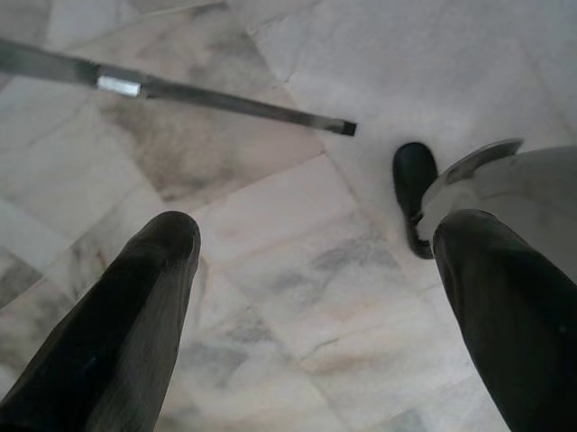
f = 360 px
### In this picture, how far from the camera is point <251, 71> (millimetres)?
562 mm

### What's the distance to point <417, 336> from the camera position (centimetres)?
62.2 cm

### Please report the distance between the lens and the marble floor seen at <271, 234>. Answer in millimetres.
621 mm

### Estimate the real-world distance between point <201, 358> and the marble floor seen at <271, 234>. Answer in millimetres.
295 mm

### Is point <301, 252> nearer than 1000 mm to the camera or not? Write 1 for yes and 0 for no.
1

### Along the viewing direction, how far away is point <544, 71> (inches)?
19.9 in

